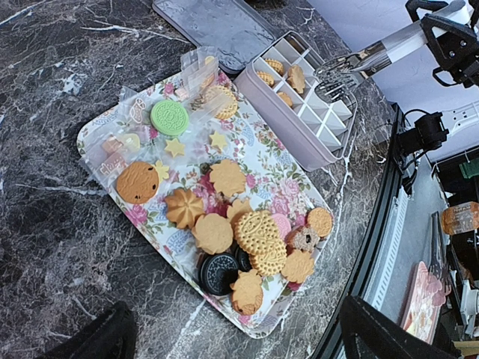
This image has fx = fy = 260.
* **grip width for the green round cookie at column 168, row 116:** 4.3 cm
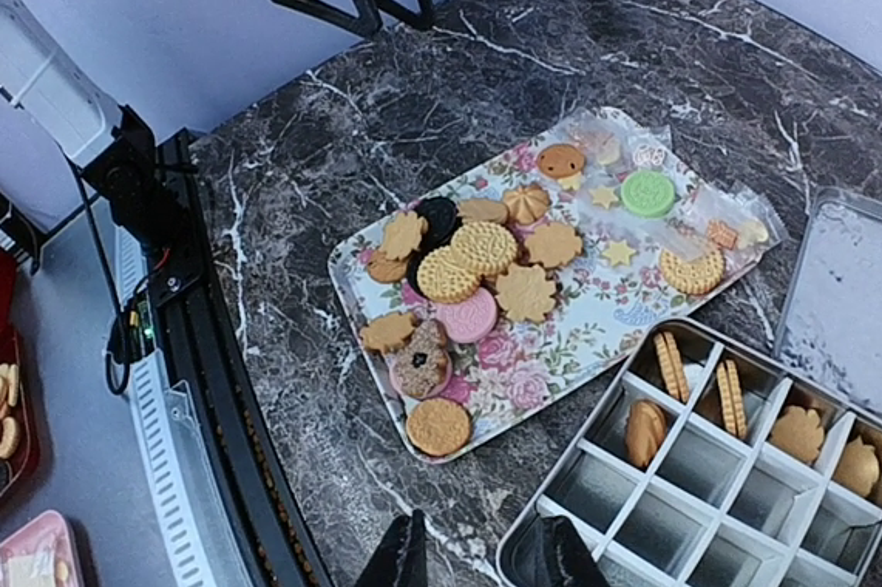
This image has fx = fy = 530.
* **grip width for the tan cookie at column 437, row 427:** 4.2 cm
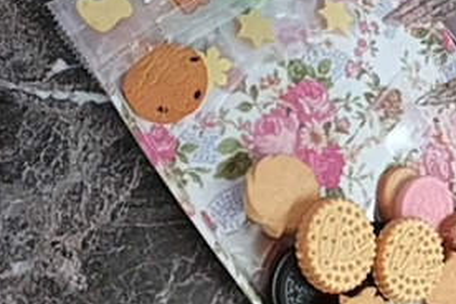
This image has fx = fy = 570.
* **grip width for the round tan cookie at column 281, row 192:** 3.6 cm
